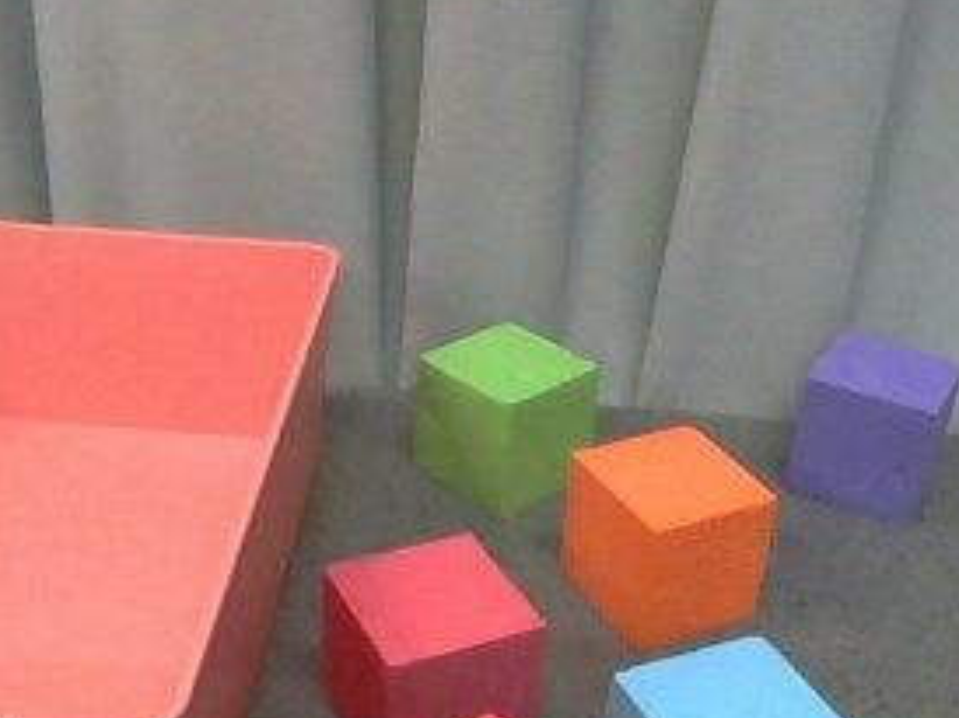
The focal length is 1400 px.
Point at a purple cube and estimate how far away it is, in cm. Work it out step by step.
Position in the image: (880, 397)
Opposite edges: (848, 506), (894, 344)
Apparent span = √((894 - 848)² + (506 - 344)²) = 168 px
Actual span ≈ 8.0 cm
Depth = focal length × actual span / apparent span = 1400 × 8.0 / 168 = 66.7 cm
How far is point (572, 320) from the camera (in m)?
0.73
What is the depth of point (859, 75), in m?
0.63
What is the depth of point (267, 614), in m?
0.54
